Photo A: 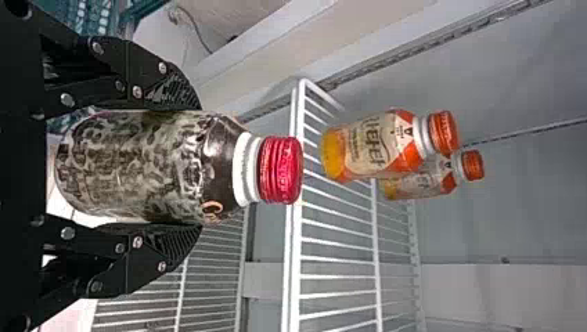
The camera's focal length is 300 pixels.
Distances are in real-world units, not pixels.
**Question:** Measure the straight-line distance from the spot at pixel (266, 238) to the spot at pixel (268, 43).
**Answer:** 58 centimetres

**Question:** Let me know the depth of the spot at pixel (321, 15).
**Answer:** 26 centimetres

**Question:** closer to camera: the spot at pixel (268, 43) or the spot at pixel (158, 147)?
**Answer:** the spot at pixel (158, 147)

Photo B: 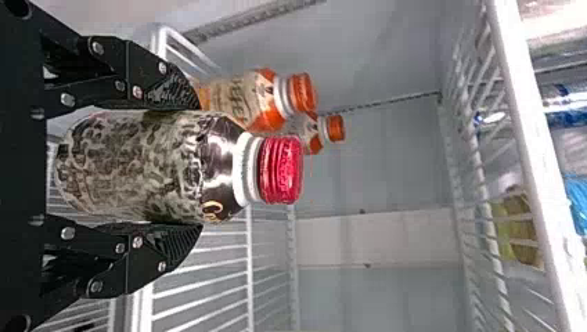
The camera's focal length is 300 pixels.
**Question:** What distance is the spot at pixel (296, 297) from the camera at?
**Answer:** 53 centimetres

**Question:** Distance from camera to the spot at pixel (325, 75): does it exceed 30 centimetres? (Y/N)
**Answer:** Y

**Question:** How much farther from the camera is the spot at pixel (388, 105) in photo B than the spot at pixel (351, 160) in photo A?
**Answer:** 24 centimetres

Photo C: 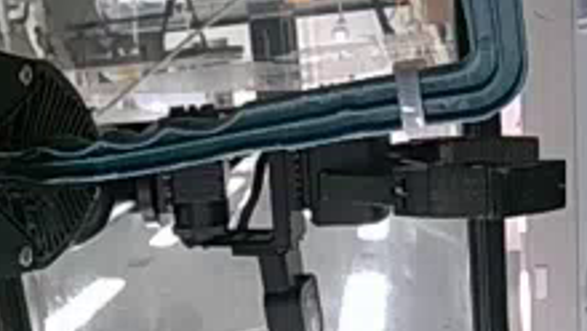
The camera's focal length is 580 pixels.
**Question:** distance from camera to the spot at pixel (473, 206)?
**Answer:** 31 centimetres

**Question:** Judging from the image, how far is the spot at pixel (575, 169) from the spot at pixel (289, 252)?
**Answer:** 35 centimetres

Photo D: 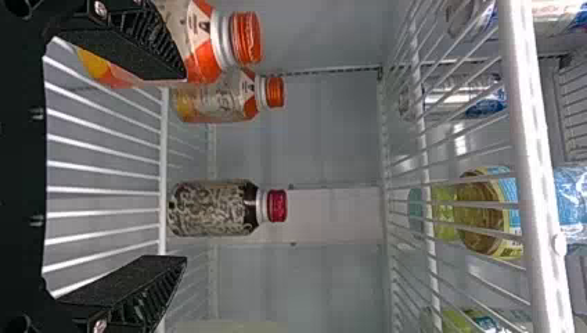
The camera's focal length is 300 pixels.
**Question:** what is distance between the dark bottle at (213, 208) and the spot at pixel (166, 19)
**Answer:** 19 centimetres

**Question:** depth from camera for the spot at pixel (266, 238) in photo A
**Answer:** 79 centimetres

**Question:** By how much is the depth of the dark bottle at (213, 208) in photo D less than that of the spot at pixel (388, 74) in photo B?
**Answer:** 12 centimetres

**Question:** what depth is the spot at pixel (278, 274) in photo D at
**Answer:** 49 centimetres

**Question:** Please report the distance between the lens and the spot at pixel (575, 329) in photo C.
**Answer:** 62 centimetres

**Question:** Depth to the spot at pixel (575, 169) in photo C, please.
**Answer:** 59 centimetres

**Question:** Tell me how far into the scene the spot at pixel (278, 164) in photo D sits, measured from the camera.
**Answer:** 51 centimetres

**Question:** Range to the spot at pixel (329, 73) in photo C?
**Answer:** 65 centimetres

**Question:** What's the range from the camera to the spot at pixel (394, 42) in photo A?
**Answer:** 29 centimetres

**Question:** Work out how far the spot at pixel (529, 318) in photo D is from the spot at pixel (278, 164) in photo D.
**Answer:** 37 centimetres

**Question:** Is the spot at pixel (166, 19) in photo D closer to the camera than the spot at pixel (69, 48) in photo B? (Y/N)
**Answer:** N

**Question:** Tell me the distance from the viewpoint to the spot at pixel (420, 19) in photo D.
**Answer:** 32 centimetres

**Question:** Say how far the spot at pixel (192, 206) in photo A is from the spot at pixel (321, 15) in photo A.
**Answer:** 20 centimetres

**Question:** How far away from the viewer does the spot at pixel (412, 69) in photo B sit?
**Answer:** 43 centimetres

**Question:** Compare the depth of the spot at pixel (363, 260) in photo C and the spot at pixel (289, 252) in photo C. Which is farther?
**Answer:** the spot at pixel (363, 260) in photo C

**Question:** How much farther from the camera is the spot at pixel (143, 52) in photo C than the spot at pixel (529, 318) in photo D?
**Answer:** 37 centimetres

